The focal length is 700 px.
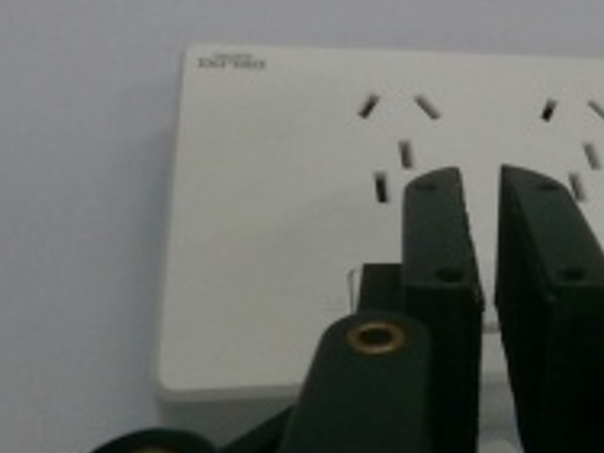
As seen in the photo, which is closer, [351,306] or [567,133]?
[351,306]

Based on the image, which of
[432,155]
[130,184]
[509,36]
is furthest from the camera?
[509,36]

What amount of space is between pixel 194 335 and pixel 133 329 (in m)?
0.031

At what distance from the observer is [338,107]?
158 millimetres

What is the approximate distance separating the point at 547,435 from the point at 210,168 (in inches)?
3.55

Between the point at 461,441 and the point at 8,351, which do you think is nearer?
the point at 461,441

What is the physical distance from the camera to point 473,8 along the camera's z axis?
0.722 feet

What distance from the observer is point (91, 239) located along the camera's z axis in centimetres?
16.3

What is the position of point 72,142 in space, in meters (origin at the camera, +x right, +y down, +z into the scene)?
(-0.055, -0.021, 0.179)

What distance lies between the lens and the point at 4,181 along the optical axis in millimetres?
172

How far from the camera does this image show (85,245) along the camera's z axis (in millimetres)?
162

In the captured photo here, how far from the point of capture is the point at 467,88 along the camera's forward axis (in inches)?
6.45

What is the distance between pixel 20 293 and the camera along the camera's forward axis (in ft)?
0.510

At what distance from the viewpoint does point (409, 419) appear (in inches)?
2.40

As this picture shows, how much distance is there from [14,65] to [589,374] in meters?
0.169

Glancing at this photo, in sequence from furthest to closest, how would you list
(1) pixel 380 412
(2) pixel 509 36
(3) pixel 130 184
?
(2) pixel 509 36
(3) pixel 130 184
(1) pixel 380 412

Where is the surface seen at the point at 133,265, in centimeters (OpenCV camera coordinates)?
(-3.6, 0.8, 16.0)

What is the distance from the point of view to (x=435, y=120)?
0.517 ft

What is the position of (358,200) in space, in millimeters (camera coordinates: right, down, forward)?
(12, -5, 143)

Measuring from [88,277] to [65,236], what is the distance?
0.041 ft

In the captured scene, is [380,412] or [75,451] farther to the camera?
[75,451]

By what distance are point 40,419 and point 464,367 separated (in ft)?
0.307

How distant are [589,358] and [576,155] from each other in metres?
0.090
